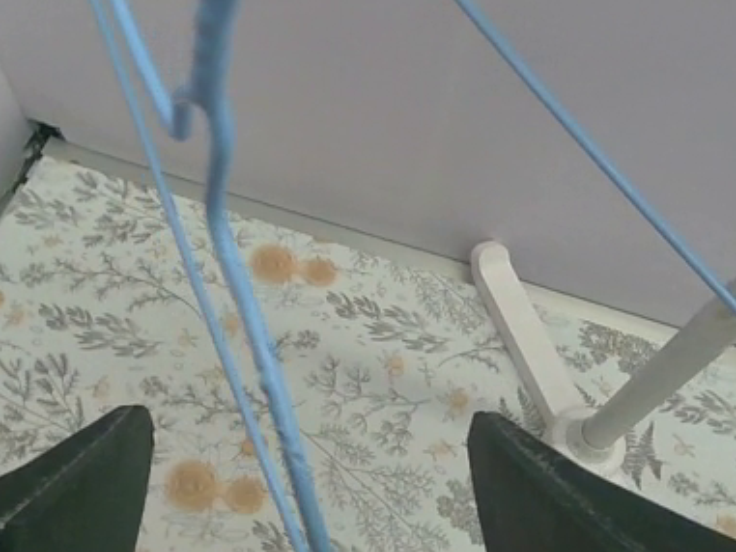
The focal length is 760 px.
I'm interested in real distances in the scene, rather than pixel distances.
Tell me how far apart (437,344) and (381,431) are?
0.091 m

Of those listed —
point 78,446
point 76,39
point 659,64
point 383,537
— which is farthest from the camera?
point 76,39

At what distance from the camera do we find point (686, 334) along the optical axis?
0.414 meters

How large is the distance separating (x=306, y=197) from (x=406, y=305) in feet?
0.439

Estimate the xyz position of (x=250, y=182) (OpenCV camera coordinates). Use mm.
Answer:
(-107, -83, 686)

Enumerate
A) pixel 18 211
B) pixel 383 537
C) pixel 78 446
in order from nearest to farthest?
pixel 78 446
pixel 383 537
pixel 18 211

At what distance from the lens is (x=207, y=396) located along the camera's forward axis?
58.7 cm

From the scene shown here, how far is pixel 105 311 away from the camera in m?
0.614

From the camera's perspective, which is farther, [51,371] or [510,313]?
[510,313]

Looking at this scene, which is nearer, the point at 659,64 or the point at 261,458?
the point at 659,64

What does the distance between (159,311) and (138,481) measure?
1.655 feet

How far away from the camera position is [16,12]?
591mm

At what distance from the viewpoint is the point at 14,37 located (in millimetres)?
615

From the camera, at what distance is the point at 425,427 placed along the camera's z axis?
0.595 m

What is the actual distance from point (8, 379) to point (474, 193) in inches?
15.71

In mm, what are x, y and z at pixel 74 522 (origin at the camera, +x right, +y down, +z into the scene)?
(-40, 33, 97)

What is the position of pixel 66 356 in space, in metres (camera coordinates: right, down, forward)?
(-0.242, 0.064, 0.590)

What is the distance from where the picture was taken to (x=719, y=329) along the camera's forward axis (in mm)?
390

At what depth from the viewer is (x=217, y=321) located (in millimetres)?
611

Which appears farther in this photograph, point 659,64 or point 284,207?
point 284,207

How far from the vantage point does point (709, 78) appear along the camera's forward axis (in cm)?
48.5

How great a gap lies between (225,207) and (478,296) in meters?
0.235

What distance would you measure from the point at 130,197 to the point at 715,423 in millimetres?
534
